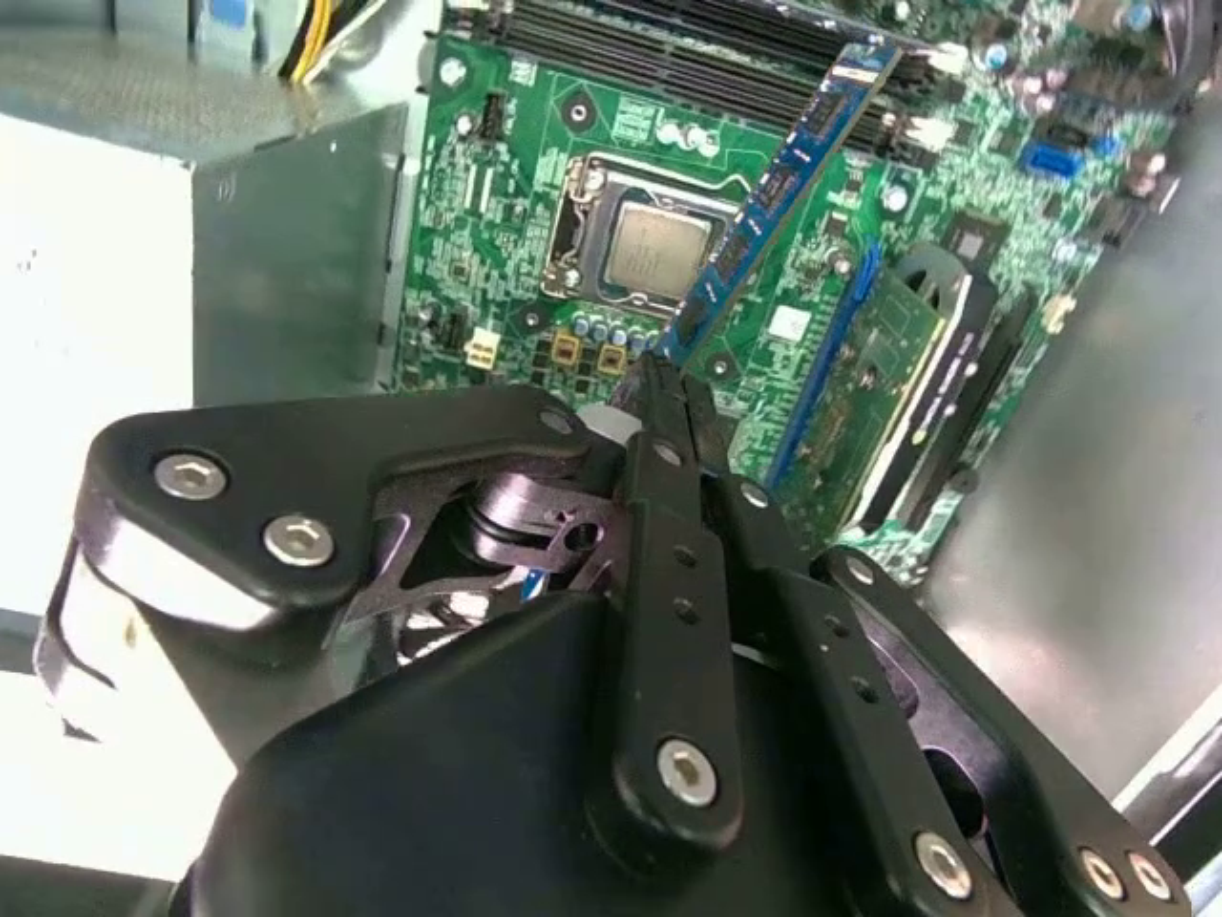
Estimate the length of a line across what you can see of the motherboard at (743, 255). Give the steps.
Real span ≈ 24.5 cm
Endpoints: (412, 215), (1076, 297)
Apparent span = √((1076 - 412)² + (297 - 215)²) = 669 px
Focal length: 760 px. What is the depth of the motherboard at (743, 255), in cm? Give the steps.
Distance from the camera = focal length × real span / apparent span = 760 × 24.5 / 669 = 27.8 cm
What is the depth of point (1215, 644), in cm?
19.7
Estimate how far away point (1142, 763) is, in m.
0.208
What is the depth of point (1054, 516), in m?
0.270
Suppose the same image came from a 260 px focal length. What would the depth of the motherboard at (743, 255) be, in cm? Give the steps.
Distance from the camera = focal length × real span / apparent span = 260 × 24.5 / 669 = 9.5 cm
